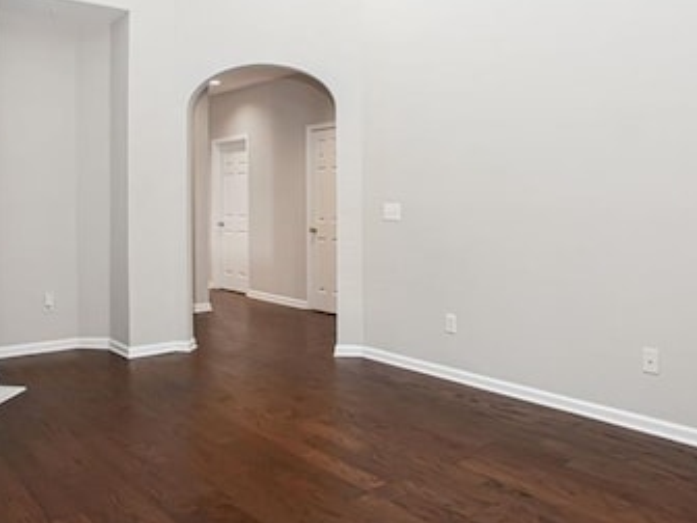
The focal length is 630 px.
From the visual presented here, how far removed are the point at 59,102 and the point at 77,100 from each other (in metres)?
0.15

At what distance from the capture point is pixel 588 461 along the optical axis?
3.05 metres

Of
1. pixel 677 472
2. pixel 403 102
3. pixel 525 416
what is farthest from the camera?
pixel 403 102

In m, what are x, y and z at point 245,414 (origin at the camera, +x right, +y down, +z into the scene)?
(-0.58, 0.85, 3.59)

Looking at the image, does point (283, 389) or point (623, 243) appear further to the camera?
point (283, 389)

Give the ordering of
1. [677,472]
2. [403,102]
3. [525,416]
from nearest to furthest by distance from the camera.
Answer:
1. [677,472]
2. [525,416]
3. [403,102]

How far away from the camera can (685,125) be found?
3178 mm

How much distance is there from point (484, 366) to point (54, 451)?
101 inches

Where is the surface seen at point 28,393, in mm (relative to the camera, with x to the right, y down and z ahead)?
(-2006, 816, 3895)

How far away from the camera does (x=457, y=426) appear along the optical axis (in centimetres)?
348

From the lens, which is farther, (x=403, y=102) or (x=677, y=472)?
(x=403, y=102)

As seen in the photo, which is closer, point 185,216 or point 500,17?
point 500,17

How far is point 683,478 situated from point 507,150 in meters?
1.98

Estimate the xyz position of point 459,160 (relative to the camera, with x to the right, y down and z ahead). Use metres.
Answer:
(0.72, -0.67, 4.21)

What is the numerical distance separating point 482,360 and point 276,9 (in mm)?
2974

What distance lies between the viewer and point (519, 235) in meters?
3.92

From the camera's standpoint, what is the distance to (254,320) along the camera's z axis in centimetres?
648

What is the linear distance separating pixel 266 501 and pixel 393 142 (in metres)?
2.81

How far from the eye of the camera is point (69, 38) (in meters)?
4.91

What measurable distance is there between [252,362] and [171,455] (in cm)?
178

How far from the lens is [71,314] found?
5.10 metres

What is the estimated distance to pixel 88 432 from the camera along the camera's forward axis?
326 cm

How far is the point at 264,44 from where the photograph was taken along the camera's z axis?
15.6 feet
